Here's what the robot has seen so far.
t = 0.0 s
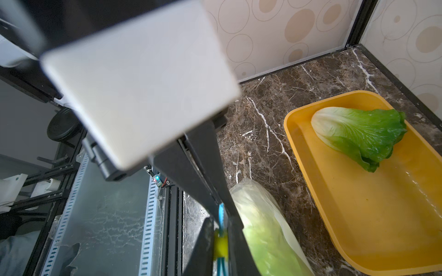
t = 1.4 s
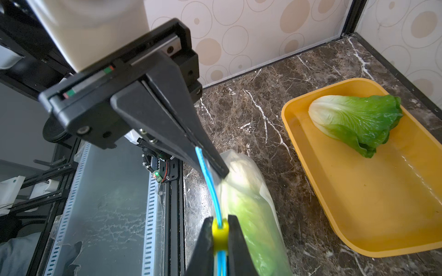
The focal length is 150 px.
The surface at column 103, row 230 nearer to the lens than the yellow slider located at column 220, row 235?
no
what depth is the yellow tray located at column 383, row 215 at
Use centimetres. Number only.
33.2
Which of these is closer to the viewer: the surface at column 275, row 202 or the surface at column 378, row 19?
surface at column 275, row 202
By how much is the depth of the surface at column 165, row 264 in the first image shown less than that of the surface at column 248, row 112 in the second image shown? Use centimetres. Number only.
13.5
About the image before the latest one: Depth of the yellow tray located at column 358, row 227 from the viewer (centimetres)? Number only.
34.0
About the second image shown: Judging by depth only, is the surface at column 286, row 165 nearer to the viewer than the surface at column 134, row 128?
no
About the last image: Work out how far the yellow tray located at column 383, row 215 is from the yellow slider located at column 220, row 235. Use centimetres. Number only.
44.8
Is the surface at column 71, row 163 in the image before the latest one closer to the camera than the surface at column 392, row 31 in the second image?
no
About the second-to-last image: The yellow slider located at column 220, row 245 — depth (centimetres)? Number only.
8.1
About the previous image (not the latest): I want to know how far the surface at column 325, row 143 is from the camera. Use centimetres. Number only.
43.5
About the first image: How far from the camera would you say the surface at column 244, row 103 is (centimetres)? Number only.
59.5
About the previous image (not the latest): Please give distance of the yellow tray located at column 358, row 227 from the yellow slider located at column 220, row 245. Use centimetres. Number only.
42.3
